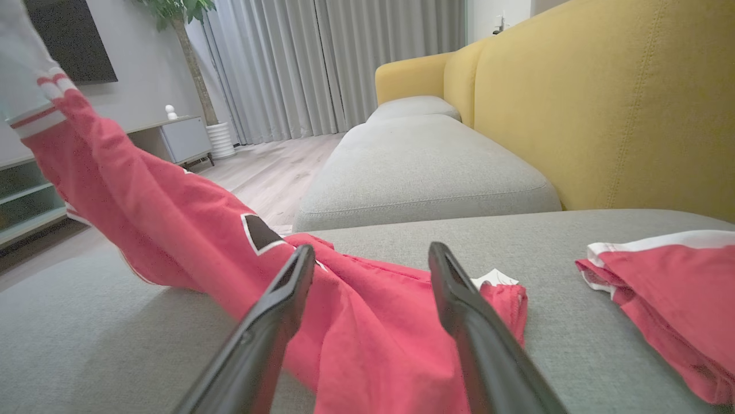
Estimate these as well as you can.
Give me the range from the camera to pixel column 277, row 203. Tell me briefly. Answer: 160.6 centimeters from the camera.
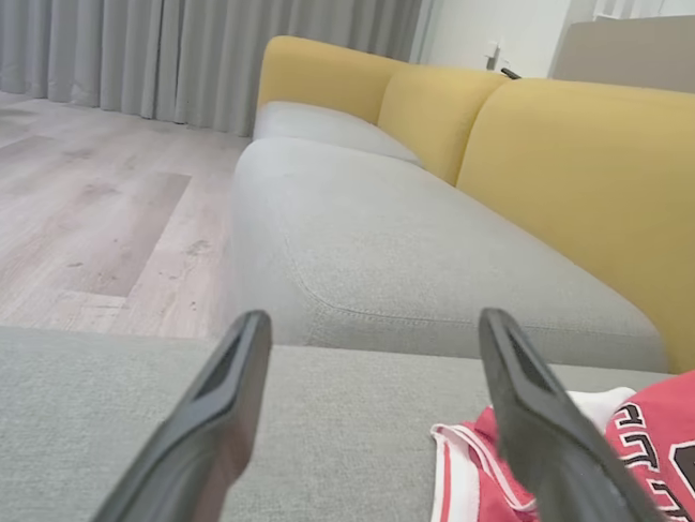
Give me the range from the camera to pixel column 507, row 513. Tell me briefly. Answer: 24.3 centimeters from the camera.
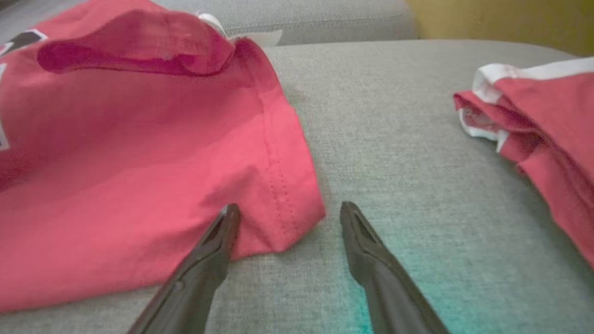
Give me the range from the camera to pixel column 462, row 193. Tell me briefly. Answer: 12.3 centimeters from the camera.
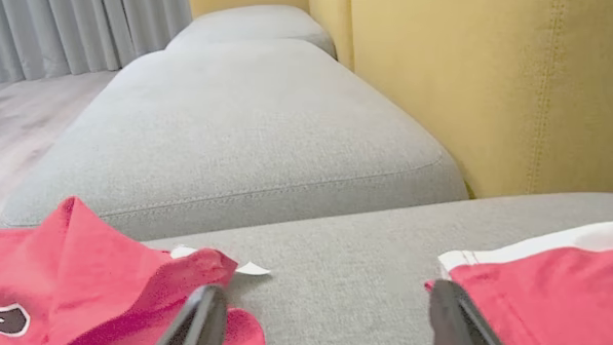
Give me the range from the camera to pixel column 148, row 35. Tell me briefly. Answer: 349.7 centimeters from the camera.
